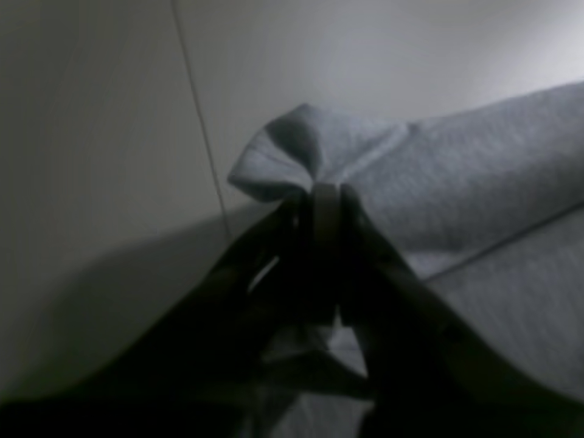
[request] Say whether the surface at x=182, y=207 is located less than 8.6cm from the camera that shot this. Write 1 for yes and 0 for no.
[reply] 0
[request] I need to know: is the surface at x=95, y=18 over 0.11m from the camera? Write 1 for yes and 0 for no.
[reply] 1
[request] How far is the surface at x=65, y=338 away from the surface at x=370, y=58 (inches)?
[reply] About 8in, straight-line.
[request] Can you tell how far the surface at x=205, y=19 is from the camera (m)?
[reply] 0.18m, roughly.
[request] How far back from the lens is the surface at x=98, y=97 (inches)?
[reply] Its depth is about 7in.
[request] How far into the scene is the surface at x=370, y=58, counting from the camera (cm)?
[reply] About 18cm.
